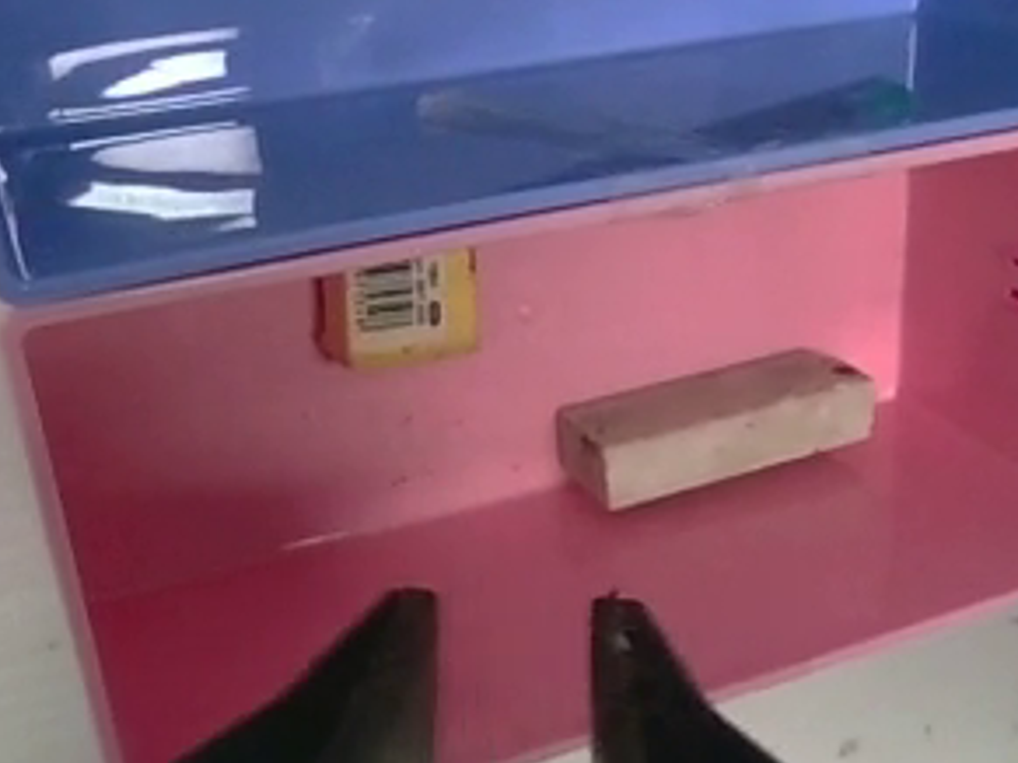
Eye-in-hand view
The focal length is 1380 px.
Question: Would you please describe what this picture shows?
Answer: A robot's dark gripper fingers reach towards a pink compartment holding a couple of small objects, with a shiny blue tray above it.

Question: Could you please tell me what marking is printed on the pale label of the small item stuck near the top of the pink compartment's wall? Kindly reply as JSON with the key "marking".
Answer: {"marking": "barcode"}

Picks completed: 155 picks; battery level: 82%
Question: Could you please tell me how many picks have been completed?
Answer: 155 picks

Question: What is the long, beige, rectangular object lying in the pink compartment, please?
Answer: A beige rectangular block

Question: How long is the item @ column 715, row 425, as best you can tell? I need it in metres. Answer in a sentence.
Answer: That's around 0.057 m.

